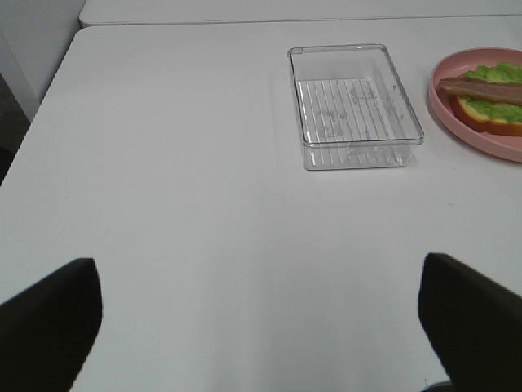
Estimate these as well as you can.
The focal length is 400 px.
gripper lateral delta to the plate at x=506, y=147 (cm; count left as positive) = -28.3
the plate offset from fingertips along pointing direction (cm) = 33.5
